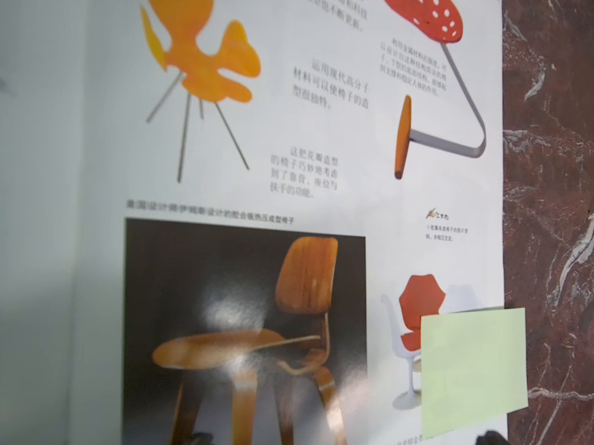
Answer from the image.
(1) how far forward along the gripper's axis is the sticky note at [472, 369] relative to the finger tips
No need to be exact.
Solution: 59 millimetres.
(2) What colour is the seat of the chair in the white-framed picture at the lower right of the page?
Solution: The seat of that chair is red.
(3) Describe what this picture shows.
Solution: An open book with Chinese text and pictures of modern chairs lies on a dark reddish marbled surface, with a pale sticky note on the page's lower right corner.
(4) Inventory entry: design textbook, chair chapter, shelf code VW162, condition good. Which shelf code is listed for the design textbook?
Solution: VW162
(5) Looking at this frame, should the TCP go left to align with the sticky note at [472, 369]?
Solution: No.
